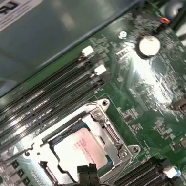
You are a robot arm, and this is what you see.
The image puts the cpu at <78, 150> at a depth of 18 centimetres.
The z-distance from the camera to the surface at <56, 120> is 19 centimetres.
From the viewpoint of this photo, the surface at <119, 34> is 19 centimetres away.
The surface at <82, 87> sits 19 centimetres from the camera.
The surface at <115, 17> has a depth from the camera of 19 centimetres.
The surface at <182, 9> sits 21 centimetres from the camera.
